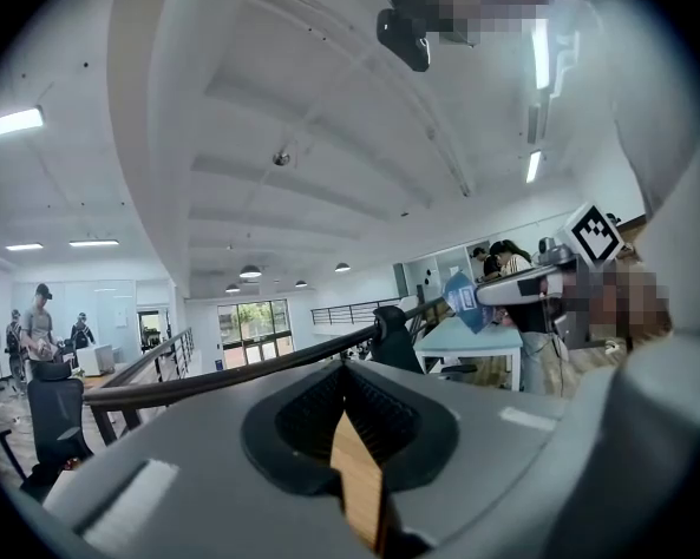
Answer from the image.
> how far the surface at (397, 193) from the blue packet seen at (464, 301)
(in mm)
~4991 millimeters
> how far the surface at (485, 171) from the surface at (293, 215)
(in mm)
~5173 millimeters
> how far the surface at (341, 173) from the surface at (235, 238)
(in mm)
~3672 millimeters
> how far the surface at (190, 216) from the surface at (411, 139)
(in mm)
~5015 millimeters
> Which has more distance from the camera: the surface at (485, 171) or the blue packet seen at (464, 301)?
I'd go with the surface at (485, 171).
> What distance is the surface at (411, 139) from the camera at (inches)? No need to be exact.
101 inches.
